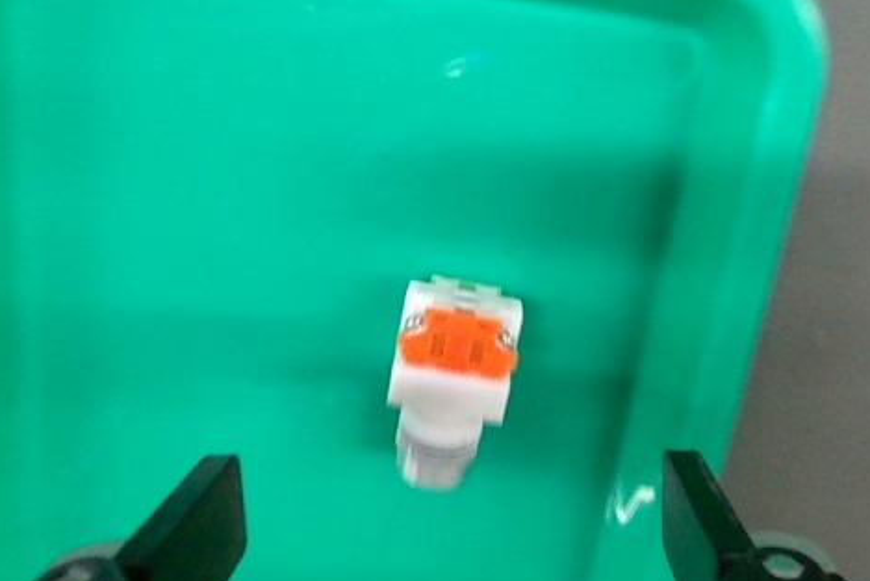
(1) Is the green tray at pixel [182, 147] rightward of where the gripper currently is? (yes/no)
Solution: no
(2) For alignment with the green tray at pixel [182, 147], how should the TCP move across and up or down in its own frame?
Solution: It's 9.1 centimeters to the left and 8.2 centimeters up in the gripper's frame.
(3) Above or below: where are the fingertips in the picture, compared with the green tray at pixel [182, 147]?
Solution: The fingertips appear below the green tray at pixel [182, 147] in the picture.
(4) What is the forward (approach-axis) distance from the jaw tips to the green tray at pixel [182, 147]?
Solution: 7.1 centimeters ahead.
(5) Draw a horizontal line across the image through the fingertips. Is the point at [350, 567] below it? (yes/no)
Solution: Yes.
